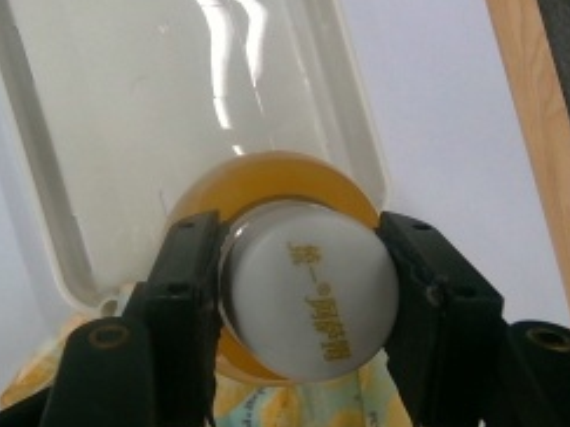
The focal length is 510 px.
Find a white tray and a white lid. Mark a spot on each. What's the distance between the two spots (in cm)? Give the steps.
White tray: pixel (174, 62), depth: about 32.1 cm
White lid: pixel (308, 275), depth: about 8.9 cm
Gap in the image plane: about 12.7 cm
Depth gap = 32.1 - 8.9 = 23.2 cm
Distance = sqrt(gap in the image plane^2 + depth gap^2) = sqrt(12.7^2 + 23.2^2) = 26.4 cm
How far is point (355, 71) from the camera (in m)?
0.314
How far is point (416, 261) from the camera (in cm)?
8.9
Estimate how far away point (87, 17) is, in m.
0.308
